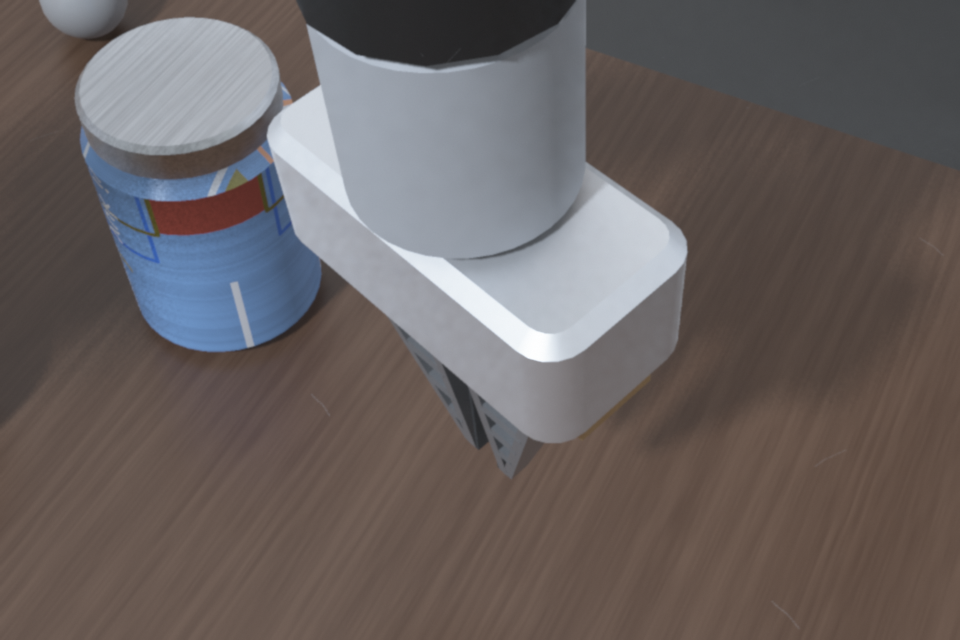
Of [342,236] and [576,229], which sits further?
[342,236]

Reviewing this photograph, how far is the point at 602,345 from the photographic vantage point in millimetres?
238

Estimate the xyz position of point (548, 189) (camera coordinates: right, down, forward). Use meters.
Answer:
(0.013, -0.025, 0.233)

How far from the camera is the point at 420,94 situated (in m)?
0.204

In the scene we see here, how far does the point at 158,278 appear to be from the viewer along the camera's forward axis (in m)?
0.436

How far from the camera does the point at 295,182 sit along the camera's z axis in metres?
0.271

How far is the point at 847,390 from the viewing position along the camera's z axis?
1.510 ft

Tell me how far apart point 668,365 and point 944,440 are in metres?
0.103

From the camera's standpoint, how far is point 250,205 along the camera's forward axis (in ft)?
1.358

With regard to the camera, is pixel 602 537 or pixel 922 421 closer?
pixel 602 537

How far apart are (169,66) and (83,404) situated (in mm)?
134

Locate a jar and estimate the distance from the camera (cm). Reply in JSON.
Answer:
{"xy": [196, 181], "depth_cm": 40.0}

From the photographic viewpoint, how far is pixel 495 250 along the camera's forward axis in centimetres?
23.9

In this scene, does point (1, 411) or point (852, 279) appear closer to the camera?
point (1, 411)

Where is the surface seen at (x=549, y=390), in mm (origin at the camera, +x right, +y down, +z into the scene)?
(14, 14, 240)

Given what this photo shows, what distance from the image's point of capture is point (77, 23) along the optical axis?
22.22 inches

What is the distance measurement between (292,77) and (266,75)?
0.544ft

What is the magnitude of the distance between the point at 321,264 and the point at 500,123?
0.296 m
